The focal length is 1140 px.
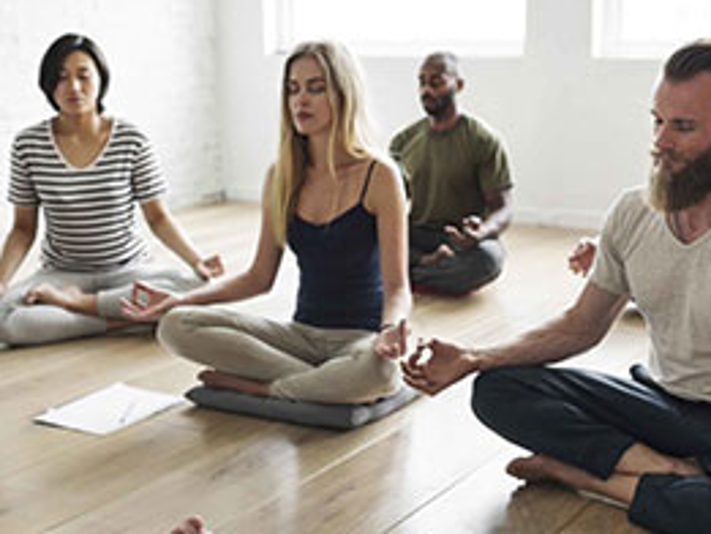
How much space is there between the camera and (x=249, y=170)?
7.86 m

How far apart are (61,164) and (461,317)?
166 centimetres

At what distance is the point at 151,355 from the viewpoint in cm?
410

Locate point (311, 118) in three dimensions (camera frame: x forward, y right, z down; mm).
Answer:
(3281, -124, -428)

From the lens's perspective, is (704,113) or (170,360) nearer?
(704,113)

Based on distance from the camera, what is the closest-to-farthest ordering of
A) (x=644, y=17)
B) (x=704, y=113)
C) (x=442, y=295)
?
(x=704, y=113), (x=442, y=295), (x=644, y=17)

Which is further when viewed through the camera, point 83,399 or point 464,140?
point 464,140

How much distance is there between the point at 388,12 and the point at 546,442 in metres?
5.04

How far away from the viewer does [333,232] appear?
3322mm

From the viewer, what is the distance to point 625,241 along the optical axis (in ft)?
8.61

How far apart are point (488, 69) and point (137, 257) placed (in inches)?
117

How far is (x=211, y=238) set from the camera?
6.47 metres

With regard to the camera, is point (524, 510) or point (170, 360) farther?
point (170, 360)

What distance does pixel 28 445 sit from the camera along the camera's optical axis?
3224 mm

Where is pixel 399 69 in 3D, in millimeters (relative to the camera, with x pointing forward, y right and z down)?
(7147, 275, -1244)

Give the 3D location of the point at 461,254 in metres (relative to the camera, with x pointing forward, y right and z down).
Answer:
(4.96, 0.46, -0.05)

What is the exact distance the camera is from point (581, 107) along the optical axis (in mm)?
6514

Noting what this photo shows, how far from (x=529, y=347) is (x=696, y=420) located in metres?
0.43

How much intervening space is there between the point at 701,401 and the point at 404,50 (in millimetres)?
4998

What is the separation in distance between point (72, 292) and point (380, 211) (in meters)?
1.51

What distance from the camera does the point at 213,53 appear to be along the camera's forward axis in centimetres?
780

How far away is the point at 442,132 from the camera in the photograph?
16.9ft

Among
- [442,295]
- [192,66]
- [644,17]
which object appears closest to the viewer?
[442,295]
